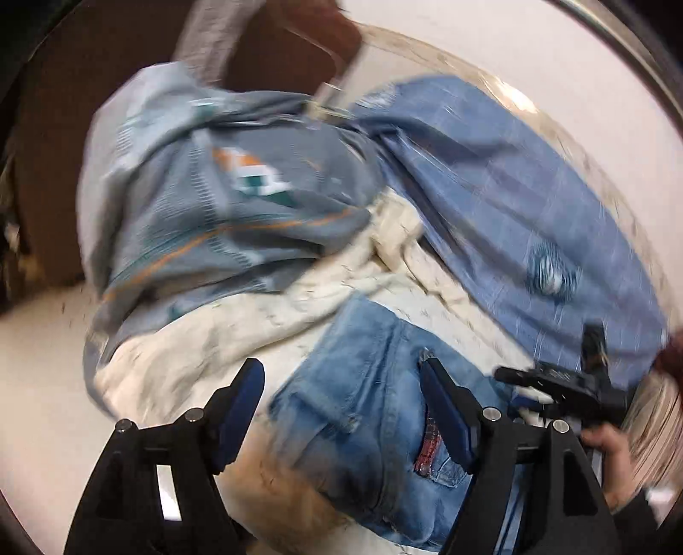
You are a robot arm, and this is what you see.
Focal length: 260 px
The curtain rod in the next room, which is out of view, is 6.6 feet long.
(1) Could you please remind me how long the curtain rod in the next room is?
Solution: 6.6 feet
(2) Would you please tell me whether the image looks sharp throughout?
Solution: No, parts of it are blurry, especially towards the left.
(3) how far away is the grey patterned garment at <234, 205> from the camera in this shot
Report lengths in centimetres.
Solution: 19 cm
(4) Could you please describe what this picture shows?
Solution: A wide-angle view shows several blue and grey garments or cloths lying on a pale patterned sheet, with black gripper fingers in the foreground and another gripper held by a hand at the right.
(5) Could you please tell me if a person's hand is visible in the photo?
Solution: Yes, a hand is visible at the right side.
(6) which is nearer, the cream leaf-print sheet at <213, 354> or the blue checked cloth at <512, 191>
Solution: the cream leaf-print sheet
